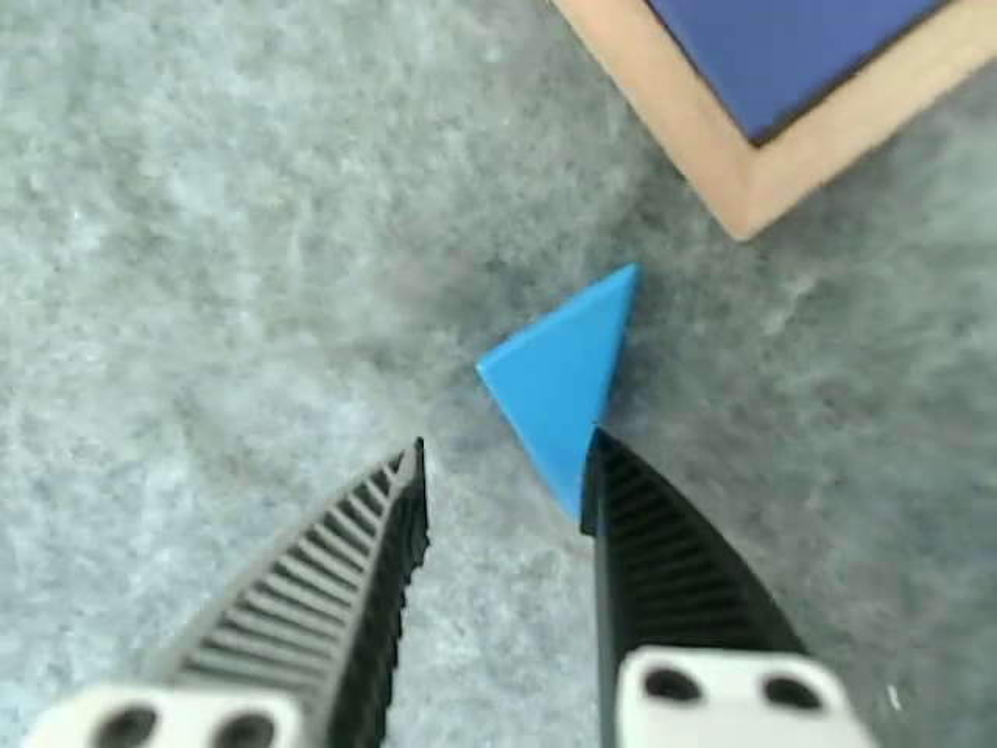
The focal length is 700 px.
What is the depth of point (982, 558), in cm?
13.1
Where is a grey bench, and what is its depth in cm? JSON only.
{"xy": [187, 187], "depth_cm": 14.5}
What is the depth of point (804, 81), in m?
0.114
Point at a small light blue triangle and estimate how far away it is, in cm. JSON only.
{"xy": [558, 382], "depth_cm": 13.0}
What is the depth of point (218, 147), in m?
0.142
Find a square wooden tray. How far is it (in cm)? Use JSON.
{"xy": [748, 187], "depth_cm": 11.8}
